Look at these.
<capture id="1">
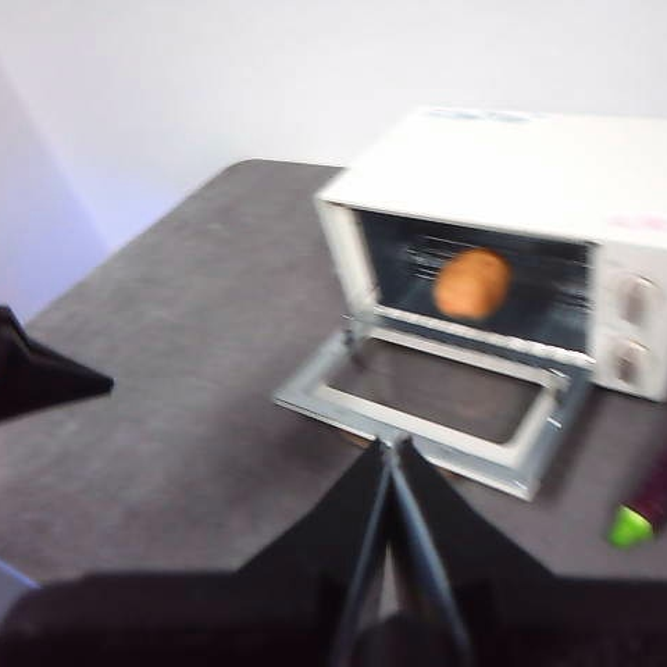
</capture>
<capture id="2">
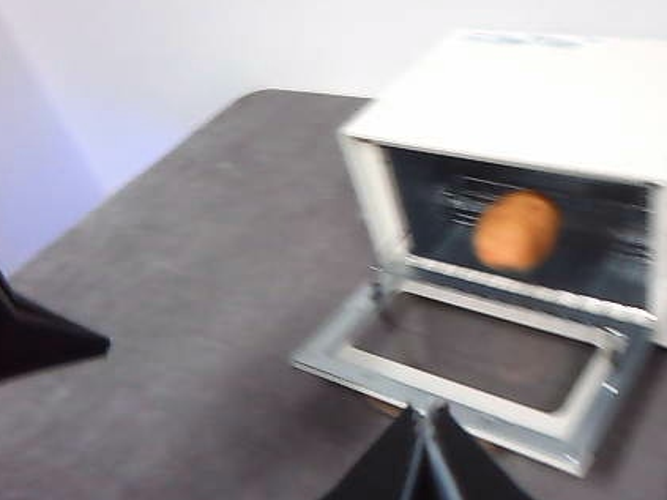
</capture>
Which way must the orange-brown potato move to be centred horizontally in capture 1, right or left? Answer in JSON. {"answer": "left"}
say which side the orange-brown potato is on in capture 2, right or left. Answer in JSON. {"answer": "right"}
